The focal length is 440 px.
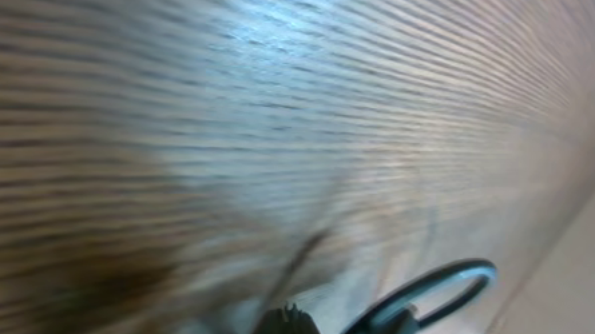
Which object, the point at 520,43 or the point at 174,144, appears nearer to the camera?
the point at 174,144

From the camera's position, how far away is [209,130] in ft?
0.259

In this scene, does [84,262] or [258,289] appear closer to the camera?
[84,262]

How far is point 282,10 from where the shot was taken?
76mm

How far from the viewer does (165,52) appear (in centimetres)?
6.5

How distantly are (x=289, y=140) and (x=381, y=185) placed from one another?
5.5 centimetres

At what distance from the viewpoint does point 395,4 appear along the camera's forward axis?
0.096m

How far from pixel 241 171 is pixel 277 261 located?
4.0cm

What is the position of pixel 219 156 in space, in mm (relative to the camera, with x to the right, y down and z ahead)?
(-15, -2, 84)

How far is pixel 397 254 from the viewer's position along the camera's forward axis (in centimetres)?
19.1

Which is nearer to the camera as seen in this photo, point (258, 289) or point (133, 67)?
point (133, 67)

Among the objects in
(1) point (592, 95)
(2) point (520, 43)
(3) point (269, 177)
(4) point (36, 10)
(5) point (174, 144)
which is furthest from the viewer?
(1) point (592, 95)

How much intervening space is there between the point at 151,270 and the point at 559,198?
0.496 meters

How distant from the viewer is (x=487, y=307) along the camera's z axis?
0.610 metres

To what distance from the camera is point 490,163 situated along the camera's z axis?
0.703 feet

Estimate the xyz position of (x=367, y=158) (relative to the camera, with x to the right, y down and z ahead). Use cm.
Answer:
(2.0, -0.2, 12.5)

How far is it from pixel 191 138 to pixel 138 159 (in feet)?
0.033

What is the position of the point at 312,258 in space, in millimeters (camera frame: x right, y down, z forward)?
(5, 29, 136)

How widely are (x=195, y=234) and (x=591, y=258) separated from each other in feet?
2.830

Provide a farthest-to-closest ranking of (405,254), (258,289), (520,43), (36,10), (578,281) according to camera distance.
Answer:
(578,281) > (405,254) > (520,43) > (258,289) > (36,10)

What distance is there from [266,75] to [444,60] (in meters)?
0.067

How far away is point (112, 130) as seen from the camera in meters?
0.066

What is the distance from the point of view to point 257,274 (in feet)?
0.387
